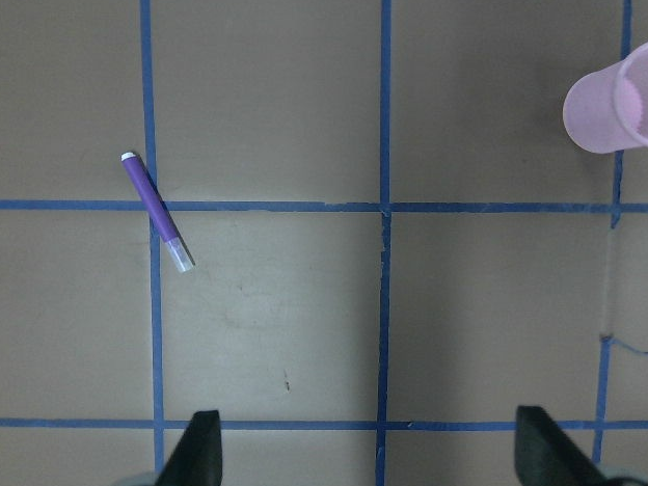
The surface at <360, 166> is at a depth of 50.1 cm.
The surface at <473, 459> lies at roughly 53.4 cm from the camera.
Between the surface at <312, 35> and the surface at <102, 236>, the distance is 30.0 cm.
Looking through the camera, the surface at <42, 476> is about 53.4 cm away.
From where the picture was taken, the surface at <172, 470> is about 11.2 cm away.
The distance between the lens and the surface at <312, 35> is 48.8 cm.
In camera coordinates, the surface at <394, 411> has a depth of 52.8 cm.
The estimated depth of the surface at <102, 236> from the camera is 50.7 cm.
